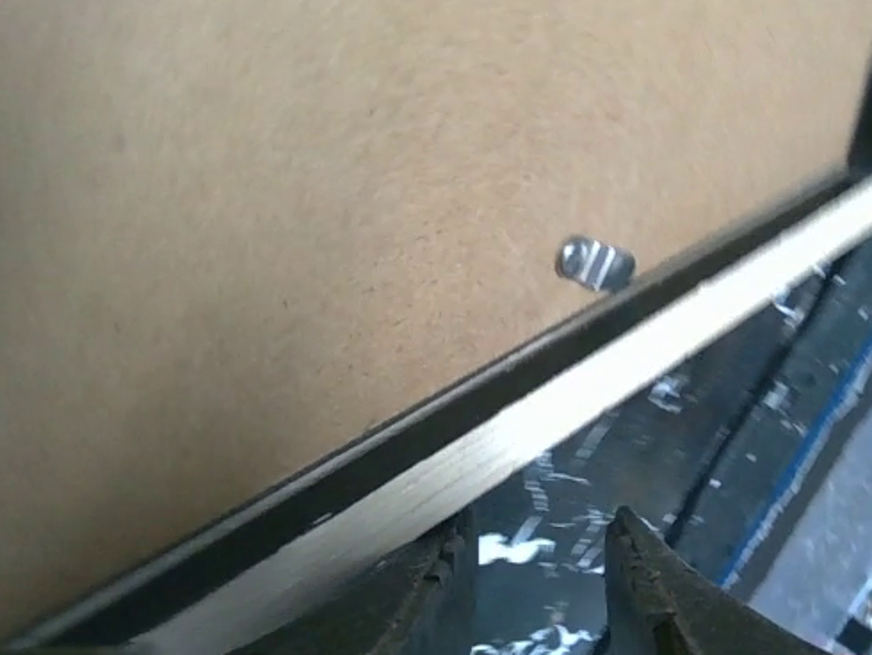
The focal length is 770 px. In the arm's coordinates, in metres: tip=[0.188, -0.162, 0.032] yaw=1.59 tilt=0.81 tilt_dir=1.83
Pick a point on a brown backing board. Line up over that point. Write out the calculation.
Brown backing board: pixel (193, 212)
Going straight down, the gripper lands at: (489, 483)
Offset right in the picture ≈ -0.037 m
Offset up in the picture ≈ 0.067 m
Picture right, in the arm's axes = (cos(yaw), sin(yaw)) = (cos(1.59), sin(1.59)) = (-0.019, 1.000)
Picture up, in the arm's axes = (-sin(yaw), cos(yaw)) = (-1.000, -0.019)
Move = offset right × picture right + offset up × picture up = -0.037 × (-0.019, 1.000) + 0.067 × (-1.000, -0.019) = (-0.066, -0.038) m
New position = tip + move = (0.188, -0.162) + (-0.066, -0.038) = (0.122, -0.200) m
Length of the move = √((-0.066)² + (-0.038)²) = 0.076 m
Lined up before the move (within 0.02 m)? 0.076 ≥ 0.02, so no
